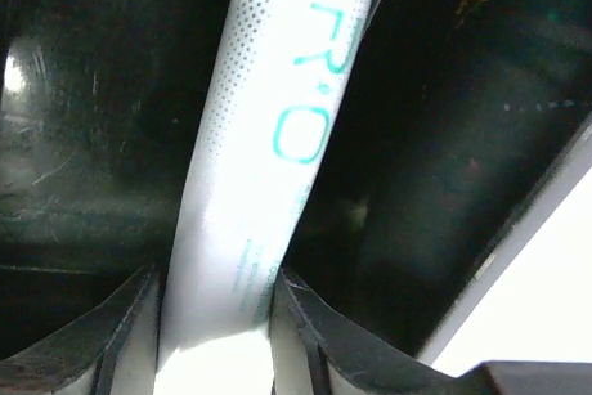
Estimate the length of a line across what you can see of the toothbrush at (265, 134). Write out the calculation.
True size ≈ 3.0 cm
Opposite edges: (201, 118), (324, 149)
Size in the image = √((324 - 201)² + (149 - 118)²) = 127 px
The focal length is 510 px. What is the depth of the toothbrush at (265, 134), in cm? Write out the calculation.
Depth = focal length × true size / size in the image = 510 × 3.0 / 127 = 12.0 cm
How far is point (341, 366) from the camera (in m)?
0.074
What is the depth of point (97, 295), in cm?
18.2
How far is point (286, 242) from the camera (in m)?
0.129
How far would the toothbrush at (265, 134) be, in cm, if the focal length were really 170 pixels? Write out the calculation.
Depth = focal length × true size / size in the image = 170 × 3.0 / 127 = 4.0 cm
